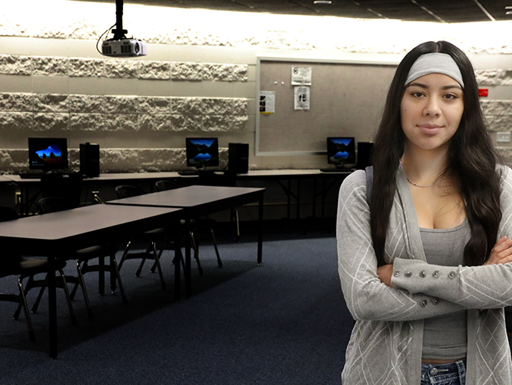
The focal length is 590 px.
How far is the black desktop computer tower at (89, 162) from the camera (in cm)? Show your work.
Edge pixels: (89, 142), (89, 177)
True span ≈ 39.2 cm
Span in pixels = 177 − 142 = 35 px
Distance = focal length × true span ÷ span in pixels = 590 × 39.2 ÷ 35 = 660.8 cm
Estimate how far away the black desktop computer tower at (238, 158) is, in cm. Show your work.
Edge pixels: (238, 143), (238, 173)
True span ≈ 37.9 cm
Span in pixels = 173 − 143 = 30 px
Distance = focal length × true span ÷ span in pixels = 590 × 37.9 ÷ 30 = 745.4 cm
